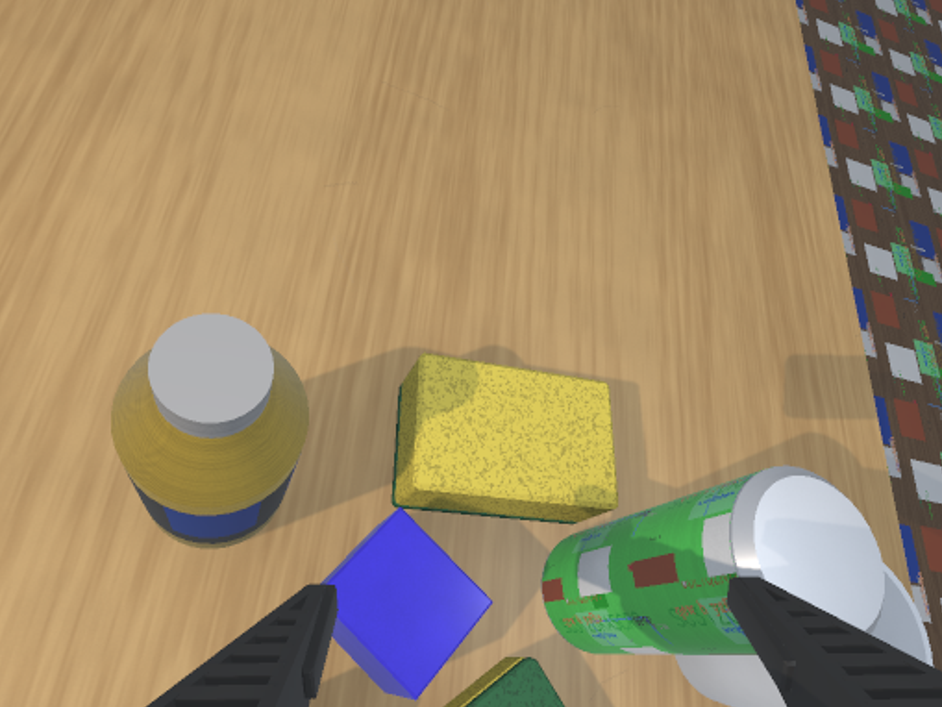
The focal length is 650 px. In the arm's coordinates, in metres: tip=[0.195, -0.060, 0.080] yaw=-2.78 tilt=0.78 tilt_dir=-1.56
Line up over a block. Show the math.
Block: at (402, 606)
Spot straight below the gripper: (396, 619)
Offset right in the picture ≈ 0.002 m
Offset up in the picture ≈ 0.005 m
Picture right, in the arm's axes = (cos(yaw), sin(yaw)) = (cos(-2.78), sin(-2.78)) = (-0.935, -0.354)
Picture up, in the arm's axes = (-sin(yaw), cos(yaw)) = (0.354, -0.935)
Move = offset right × picture right + offset up × picture up = 0.002 × (-0.935, -0.354) + 0.005 × (0.354, -0.935) = (0.000, -0.005) m
Goal = tip + move = (0.195, -0.060) + (0.000, -0.005) = (0.195, -0.065) m
Distance to move = √(0.000² + (-0.005)²) = 0.005 m
Lined up before moving (within 0.02 m)? 0.005 < 0.02, so yes
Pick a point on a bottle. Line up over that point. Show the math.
Bottle: at (210, 430)
Spot straight below the gripper: (396, 619)
Offset right in the picture ≈ -0.064 m
Offset up in the picture ≈ 0.041 m
Picture right, in the arm's axes = (cos(yaw), sin(yaw)) = (cos(-2.78), sin(-2.78)) = (-0.935, -0.354)
Picture up, in the arm's axes = (-sin(yaw), cos(yaw)) = (0.354, -0.935)
Move = offset right × picture right + offset up × picture up = -0.064 × (-0.935, -0.354) + 0.041 × (0.354, -0.935) = (0.074, -0.016) m
Goal = tip + move = (0.195, -0.060) + (0.074, -0.016) = (0.269, -0.076) m
Distance to move = √(0.074² + (-0.016)²) = 0.076 m
Lined up before moving (within 0.02 m)? 0.076 ≥ 0.02, so no
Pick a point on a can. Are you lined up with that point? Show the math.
Can: at (693, 558)
Spot straight below the gripper: (396, 619)
Offset right in the picture ≈ 0.077 m
Offset up in the picture ≈ 0.015 m
Picture right, in the arm's axes = (cos(yaw), sin(yaw)) = (cos(-2.78), sin(-2.78)) = (-0.935, -0.354)
Picture up, in the arm's axes = (-sin(yaw), cos(yaw)) = (0.354, -0.935)
Move = offset right × picture right + offset up × picture up = 0.077 × (-0.935, -0.354) + 0.015 × (0.354, -0.935) = (-0.067, -0.041) m
Goal = tip + move = (0.195, -0.060) + (-0.067, -0.041) = (0.128, -0.101) m
Distance to move = √((-0.067)² + (-0.041)²) = 0.079 m
Lined up (within 0.02 m)? 0.079 ≥ 0.02, so no
